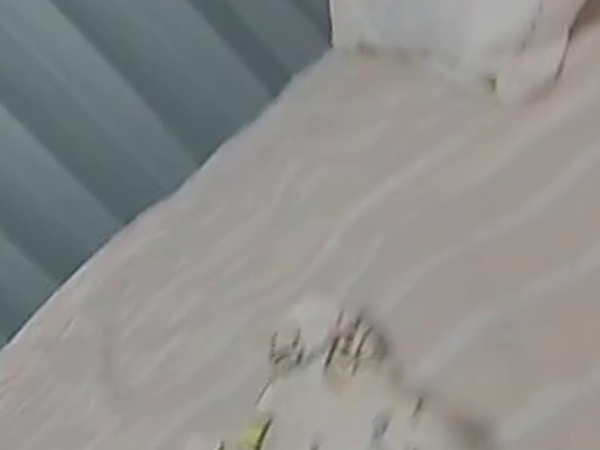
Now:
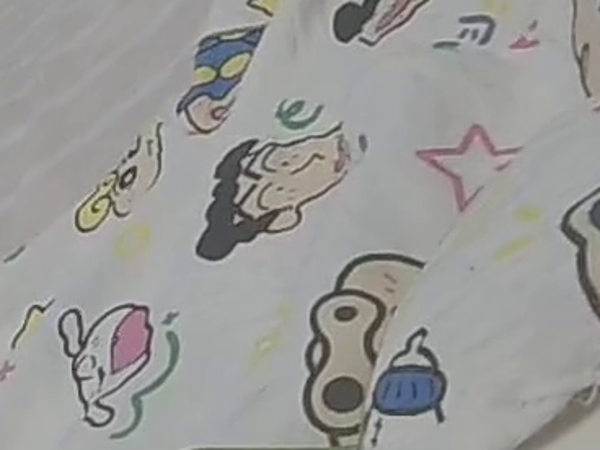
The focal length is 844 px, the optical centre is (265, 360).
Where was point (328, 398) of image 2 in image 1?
out of view
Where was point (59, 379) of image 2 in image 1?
out of view
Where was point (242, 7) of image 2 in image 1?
out of view
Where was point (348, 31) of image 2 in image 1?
out of view
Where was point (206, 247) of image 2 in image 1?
out of view
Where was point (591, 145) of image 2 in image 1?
out of view
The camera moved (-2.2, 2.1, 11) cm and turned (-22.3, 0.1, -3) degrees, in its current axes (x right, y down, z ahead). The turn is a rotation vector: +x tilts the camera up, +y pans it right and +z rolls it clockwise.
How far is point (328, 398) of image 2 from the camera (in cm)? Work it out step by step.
Match in image 1: out of view, so can't triangulate
Depth ≈ 17.6 cm
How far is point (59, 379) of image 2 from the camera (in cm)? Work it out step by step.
Match in image 1: out of view, so can't triangulate
Depth ≈ 26.7 cm
